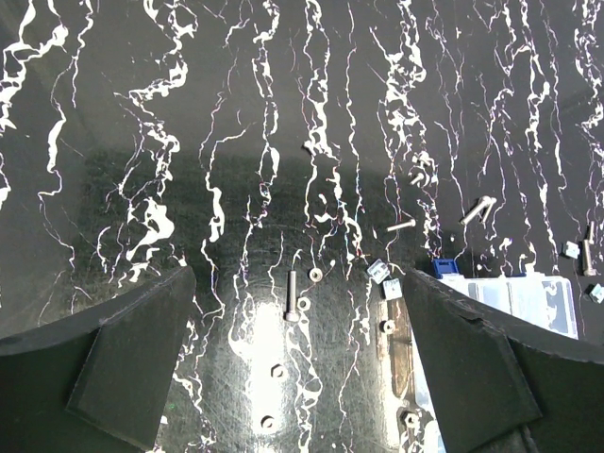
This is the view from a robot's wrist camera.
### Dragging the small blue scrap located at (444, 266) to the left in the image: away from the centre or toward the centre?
toward the centre

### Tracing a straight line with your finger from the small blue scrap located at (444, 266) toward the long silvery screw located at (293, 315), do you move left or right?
left

